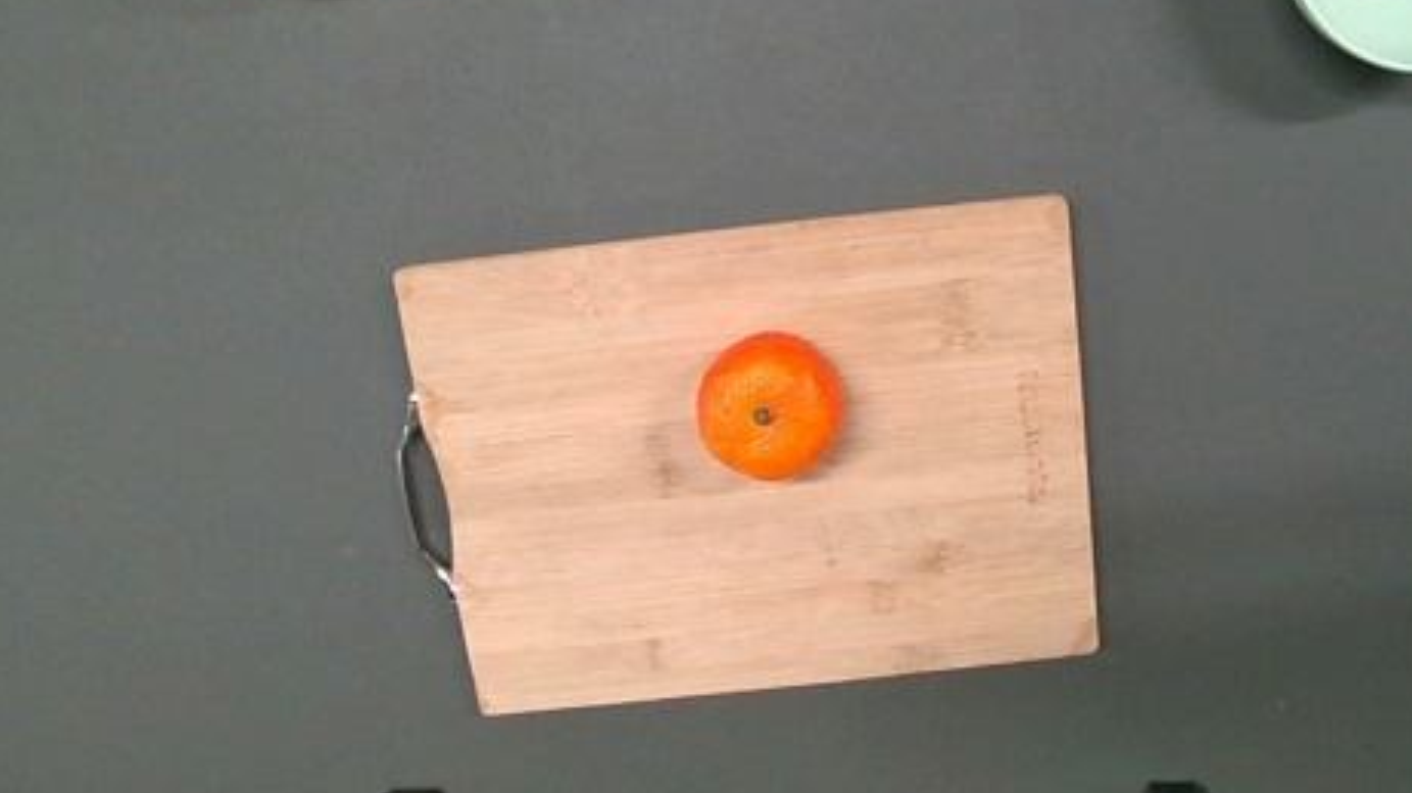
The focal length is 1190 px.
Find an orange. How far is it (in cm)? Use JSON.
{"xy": [767, 393], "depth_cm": 53.8}
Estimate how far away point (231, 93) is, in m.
0.569
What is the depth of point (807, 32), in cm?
56.7
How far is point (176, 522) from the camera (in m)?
0.613
